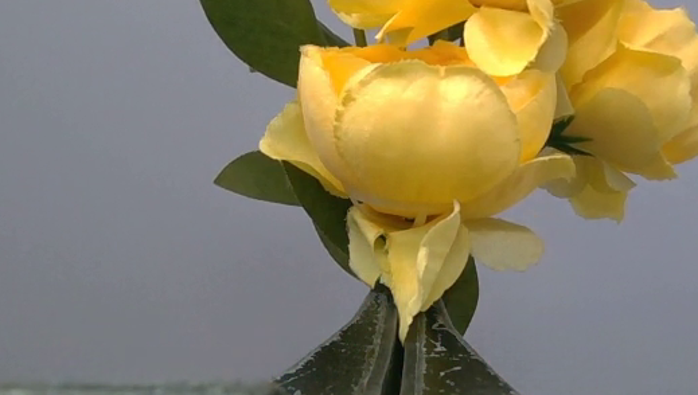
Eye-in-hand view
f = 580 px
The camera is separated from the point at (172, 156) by 0.522 m.
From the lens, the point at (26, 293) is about 0.527 m away.
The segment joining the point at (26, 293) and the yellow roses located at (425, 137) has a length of 0.520 m.
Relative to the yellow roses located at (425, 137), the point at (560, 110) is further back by 0.024 m.
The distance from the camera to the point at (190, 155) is 0.522 m.
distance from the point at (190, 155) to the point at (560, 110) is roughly 0.437 m
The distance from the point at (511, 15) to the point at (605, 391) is 0.587 m.
